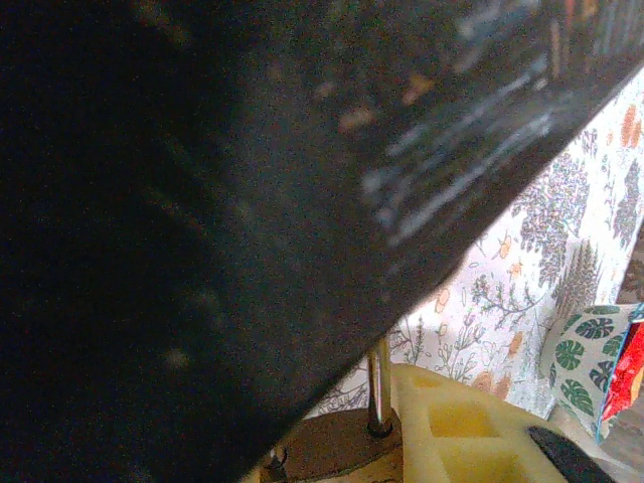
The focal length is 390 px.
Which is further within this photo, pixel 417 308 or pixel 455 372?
pixel 455 372

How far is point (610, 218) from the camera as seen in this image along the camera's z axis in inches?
15.93

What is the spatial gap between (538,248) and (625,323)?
8.9cm

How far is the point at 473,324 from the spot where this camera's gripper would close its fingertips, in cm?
16.7

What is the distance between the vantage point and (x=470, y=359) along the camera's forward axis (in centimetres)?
24.4

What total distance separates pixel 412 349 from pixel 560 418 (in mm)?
319

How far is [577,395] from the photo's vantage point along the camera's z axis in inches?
11.81

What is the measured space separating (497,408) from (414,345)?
0.13 meters

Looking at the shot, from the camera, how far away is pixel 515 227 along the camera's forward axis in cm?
24.6

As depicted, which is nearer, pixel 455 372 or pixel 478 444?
pixel 478 444

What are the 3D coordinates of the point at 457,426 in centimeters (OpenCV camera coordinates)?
(2.5, 3.5, 7.3)

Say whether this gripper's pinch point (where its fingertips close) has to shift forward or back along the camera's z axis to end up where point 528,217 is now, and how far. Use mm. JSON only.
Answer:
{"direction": "forward", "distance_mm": 164}

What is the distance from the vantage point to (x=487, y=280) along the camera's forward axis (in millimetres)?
235

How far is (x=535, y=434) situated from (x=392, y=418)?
2.4 centimetres

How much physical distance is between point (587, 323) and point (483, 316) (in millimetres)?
132

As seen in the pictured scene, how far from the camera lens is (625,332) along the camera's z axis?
0.28 m

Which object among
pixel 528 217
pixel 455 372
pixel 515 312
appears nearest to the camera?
pixel 455 372

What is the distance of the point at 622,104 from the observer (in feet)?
1.13

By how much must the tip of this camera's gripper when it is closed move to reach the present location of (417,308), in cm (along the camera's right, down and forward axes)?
(4.2, -0.2, 9.5)

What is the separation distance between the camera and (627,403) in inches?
11.53

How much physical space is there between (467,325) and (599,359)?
13.8 centimetres

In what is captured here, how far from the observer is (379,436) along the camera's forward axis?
0.256 feet

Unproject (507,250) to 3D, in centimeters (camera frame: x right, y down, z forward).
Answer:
(11.4, 0.5, 24.5)

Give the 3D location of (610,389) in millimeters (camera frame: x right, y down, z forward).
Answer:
(206, 107, 280)

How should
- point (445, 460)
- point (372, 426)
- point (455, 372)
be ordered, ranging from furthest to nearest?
point (455, 372)
point (372, 426)
point (445, 460)

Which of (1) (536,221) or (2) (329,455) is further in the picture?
(1) (536,221)

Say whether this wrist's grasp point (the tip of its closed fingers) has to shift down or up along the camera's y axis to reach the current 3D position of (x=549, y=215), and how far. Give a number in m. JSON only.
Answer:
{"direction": "up", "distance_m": 0.053}
